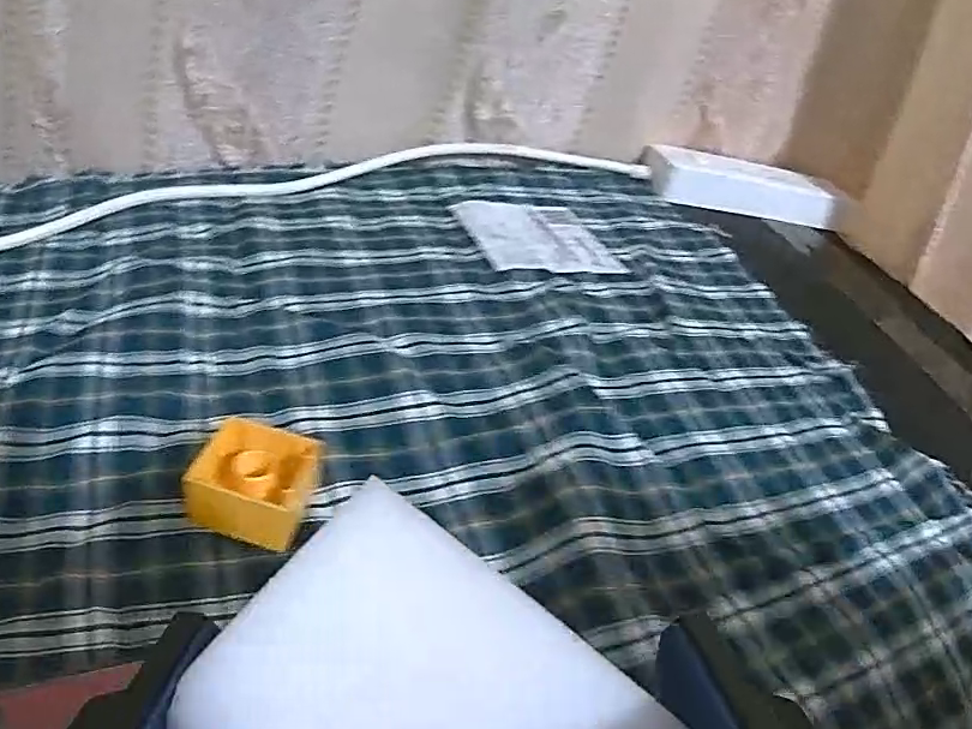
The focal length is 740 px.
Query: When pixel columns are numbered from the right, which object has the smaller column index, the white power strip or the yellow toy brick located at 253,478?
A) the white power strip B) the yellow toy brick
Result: A)
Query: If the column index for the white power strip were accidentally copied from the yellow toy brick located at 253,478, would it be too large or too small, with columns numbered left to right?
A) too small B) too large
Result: A)
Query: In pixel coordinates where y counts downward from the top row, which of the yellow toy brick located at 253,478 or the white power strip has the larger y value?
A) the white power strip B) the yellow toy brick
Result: B)
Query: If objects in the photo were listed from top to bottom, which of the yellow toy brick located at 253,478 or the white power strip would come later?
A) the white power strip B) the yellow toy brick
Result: B)
